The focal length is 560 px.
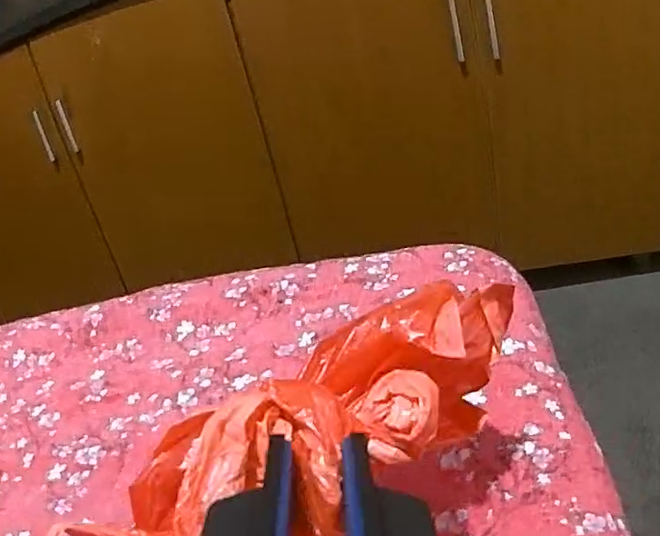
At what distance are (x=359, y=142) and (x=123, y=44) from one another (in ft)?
1.453

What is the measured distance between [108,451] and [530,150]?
873 millimetres

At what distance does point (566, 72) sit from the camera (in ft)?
2.778

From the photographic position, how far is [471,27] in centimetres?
82.5

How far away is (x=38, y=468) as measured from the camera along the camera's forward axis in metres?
0.248

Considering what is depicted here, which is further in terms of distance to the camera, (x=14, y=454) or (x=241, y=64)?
(x=241, y=64)

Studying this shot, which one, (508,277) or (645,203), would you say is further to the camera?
(645,203)

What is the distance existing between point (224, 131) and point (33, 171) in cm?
41.0

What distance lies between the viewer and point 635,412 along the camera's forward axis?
2.527 ft

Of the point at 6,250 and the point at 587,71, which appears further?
the point at 6,250

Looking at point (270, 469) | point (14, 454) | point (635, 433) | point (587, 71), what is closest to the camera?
point (270, 469)

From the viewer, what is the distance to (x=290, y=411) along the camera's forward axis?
0.403 ft

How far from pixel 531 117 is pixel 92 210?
0.838m

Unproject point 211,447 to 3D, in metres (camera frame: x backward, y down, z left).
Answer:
(-0.122, 0.041, 0.028)

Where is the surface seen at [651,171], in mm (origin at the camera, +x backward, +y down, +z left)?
(-921, -194, -607)

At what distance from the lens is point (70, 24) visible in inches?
33.03

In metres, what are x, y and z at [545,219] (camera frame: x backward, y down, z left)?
(-0.993, -0.096, -0.404)

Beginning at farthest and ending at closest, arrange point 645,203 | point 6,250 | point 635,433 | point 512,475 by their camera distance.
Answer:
point 6,250 → point 645,203 → point 635,433 → point 512,475

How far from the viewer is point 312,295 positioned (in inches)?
12.76

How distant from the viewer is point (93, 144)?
3.146 ft

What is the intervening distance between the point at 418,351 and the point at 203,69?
85.9cm

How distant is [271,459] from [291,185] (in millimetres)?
906

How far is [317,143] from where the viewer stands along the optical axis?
94.6cm
